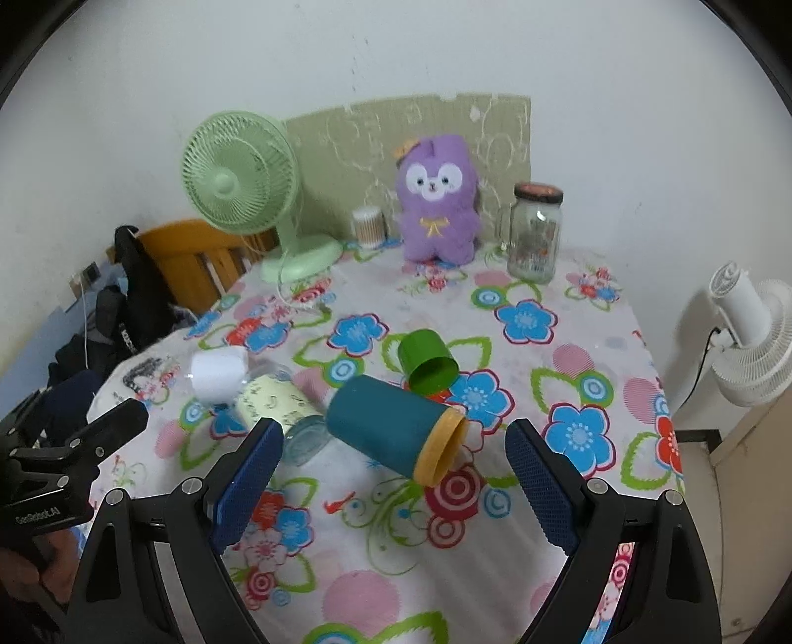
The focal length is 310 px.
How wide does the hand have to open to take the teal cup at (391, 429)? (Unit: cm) About 6.3 cm.
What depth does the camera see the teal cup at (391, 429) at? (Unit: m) About 0.221 m.
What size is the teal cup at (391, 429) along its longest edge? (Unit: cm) About 11.5 cm.
